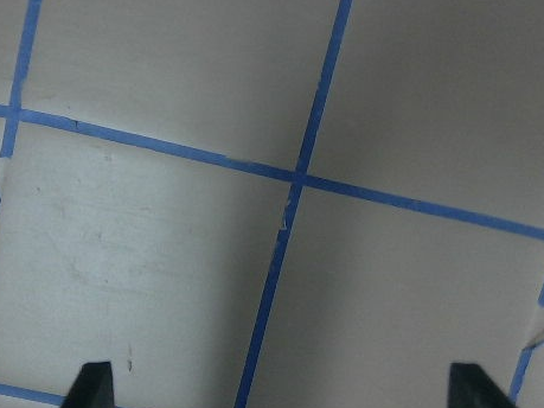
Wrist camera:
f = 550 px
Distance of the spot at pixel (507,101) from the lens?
About 47.7 cm.
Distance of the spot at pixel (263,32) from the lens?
About 44.3 cm.
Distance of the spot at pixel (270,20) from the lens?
About 44.2 cm.
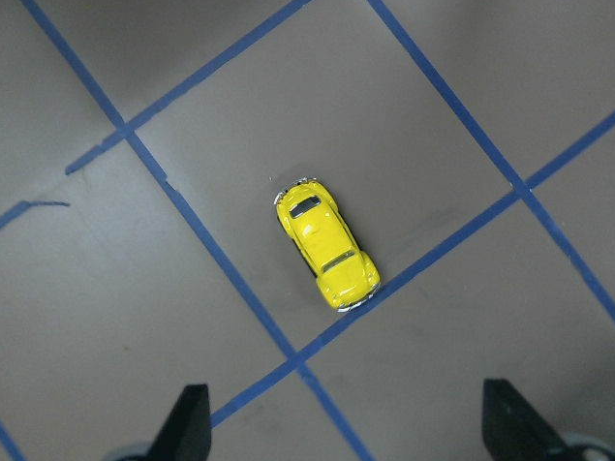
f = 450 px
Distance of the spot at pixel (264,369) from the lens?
About 35.4 cm.
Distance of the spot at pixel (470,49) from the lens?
About 36.5 cm.
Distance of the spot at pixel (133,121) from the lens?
About 36.1 cm.
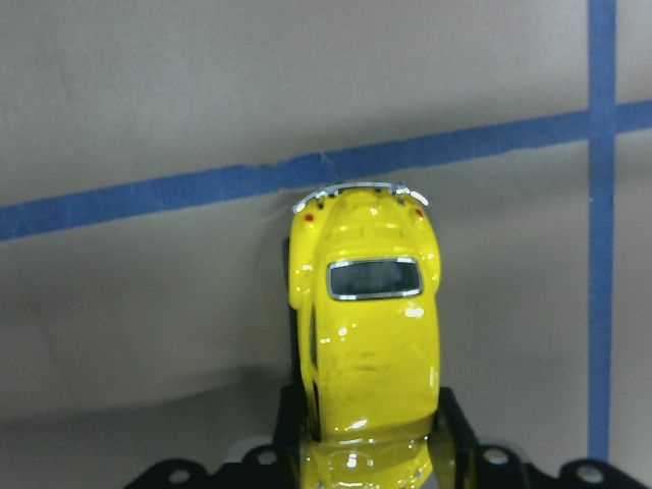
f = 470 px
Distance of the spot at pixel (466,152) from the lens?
About 15.7 cm.
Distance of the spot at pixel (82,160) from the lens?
About 14.0 cm.
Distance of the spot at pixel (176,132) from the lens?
About 14.2 cm.
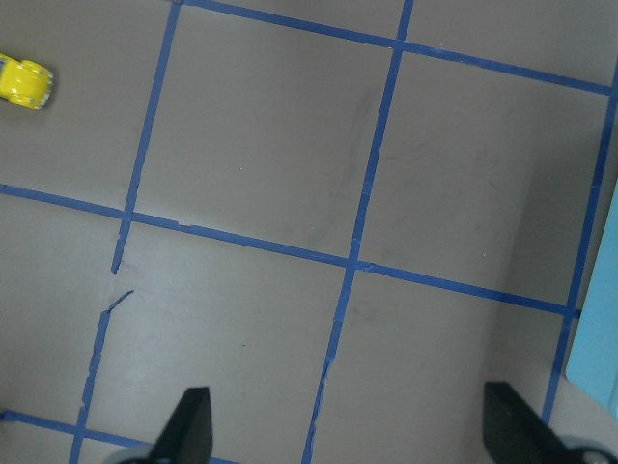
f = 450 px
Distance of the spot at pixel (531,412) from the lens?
About 12.3 cm.
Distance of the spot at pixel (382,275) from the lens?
About 48.3 cm.
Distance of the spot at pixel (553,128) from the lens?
About 48.2 cm.
